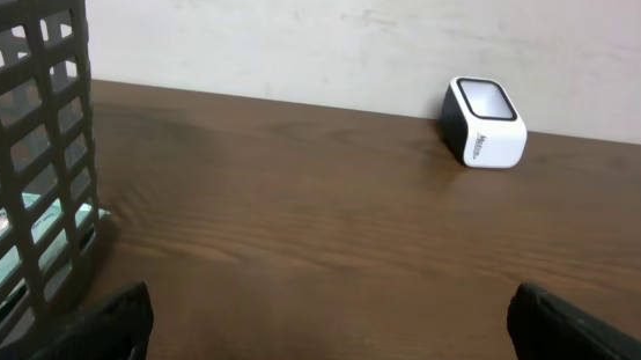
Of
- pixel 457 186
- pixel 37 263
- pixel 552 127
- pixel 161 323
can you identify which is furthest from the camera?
pixel 552 127

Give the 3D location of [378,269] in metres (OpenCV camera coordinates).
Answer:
(0.051, 0.077, 0.326)

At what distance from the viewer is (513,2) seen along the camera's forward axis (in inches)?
20.16

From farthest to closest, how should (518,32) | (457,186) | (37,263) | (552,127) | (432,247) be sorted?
(552,127) > (518,32) > (457,186) > (432,247) > (37,263)

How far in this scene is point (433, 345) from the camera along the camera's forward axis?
0.272m

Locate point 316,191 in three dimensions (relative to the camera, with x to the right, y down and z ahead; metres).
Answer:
(-0.004, 0.012, 0.407)

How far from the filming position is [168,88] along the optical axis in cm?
57.7

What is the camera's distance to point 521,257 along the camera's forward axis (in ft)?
1.184

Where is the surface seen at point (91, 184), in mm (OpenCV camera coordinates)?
(-146, 3, 242)

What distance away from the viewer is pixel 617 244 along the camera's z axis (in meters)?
0.398

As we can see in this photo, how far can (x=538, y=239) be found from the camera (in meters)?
0.388

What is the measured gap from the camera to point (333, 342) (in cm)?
26.4

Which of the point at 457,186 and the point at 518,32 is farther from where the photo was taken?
the point at 518,32

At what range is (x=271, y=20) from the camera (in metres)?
0.527

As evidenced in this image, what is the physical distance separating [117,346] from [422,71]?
22.10 inches

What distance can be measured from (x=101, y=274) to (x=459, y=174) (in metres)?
0.401

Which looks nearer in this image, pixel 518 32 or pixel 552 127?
pixel 518 32

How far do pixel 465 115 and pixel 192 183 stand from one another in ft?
1.122

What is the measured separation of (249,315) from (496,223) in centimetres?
27.8

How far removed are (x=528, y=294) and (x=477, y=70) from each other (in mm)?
550

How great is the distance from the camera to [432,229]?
380 millimetres

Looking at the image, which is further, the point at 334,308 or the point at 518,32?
the point at 518,32

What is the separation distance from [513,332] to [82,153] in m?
0.235
